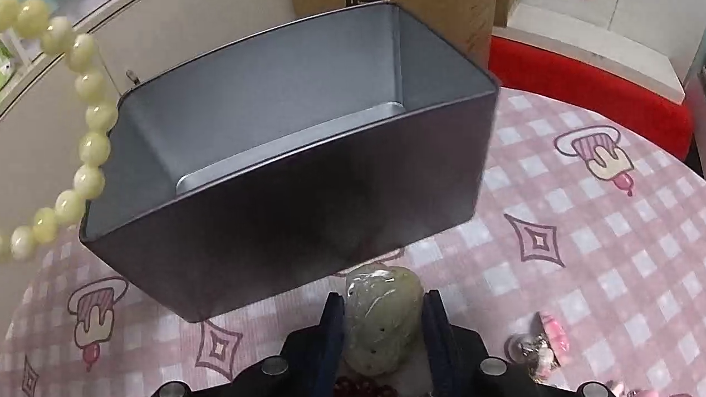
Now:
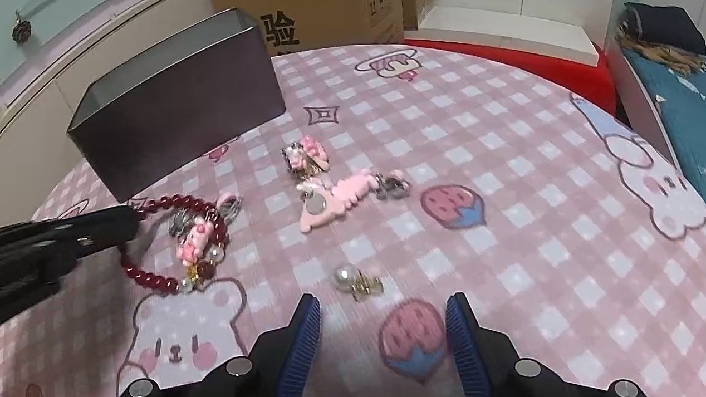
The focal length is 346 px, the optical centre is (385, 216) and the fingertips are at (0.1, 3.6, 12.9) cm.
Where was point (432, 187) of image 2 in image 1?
out of view
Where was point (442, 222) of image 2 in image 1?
out of view
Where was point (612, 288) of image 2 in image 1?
out of view
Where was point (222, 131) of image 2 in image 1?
[380, 243]
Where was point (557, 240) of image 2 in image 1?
out of view
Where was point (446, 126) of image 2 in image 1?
[677, 294]
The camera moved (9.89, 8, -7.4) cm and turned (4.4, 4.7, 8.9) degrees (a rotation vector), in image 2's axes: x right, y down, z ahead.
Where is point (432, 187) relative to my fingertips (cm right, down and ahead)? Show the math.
Match in image 1: out of view, so can't triangulate
Depth by eye ≈ 17.0 cm
Right of the camera = (x - centre x) · depth / focal length = (432 - 385) · 17.0 / 346 = 2.3 cm
Down from the camera = (y - centre y) · depth / focal length = (187 - 216) · 17.0 / 346 = -1.4 cm
Offset = (right, down, depth) - fingertips = (2.3, -1.4, 17.0) - (0.1, 3.6, 12.9) = (2.2, -5.0, 4.1) cm
Is that point where the fingertips would close? no
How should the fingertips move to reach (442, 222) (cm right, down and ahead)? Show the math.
Match in image 1: out of view, so can't triangulate
Depth by eye ≈ 15.6 cm
Right of the camera = (x - centre x) · depth / focal length = (442 - 385) · 15.6 / 346 = 2.6 cm
Down from the camera = (y - centre y) · depth / focal length = (222 - 216) · 15.6 / 346 = 0.3 cm
Offset = (right, down, depth) - fingertips = (2.6, 0.3, 15.6) - (0.1, 3.6, 12.9) = (2.5, -3.3, 2.7) cm
Is that point where the fingertips would close? no
